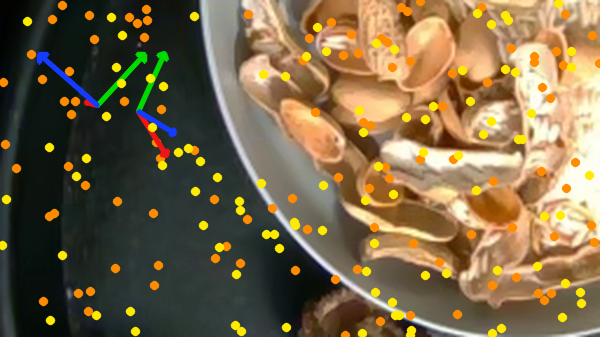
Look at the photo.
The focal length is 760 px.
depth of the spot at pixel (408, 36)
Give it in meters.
0.185

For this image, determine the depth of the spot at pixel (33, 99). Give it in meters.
0.184

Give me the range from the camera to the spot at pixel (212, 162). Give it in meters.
0.205

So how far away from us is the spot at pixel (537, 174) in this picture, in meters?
0.199

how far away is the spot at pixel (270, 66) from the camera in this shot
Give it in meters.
0.190

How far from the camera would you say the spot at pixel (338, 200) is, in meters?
0.201

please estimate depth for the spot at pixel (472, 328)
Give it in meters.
0.205

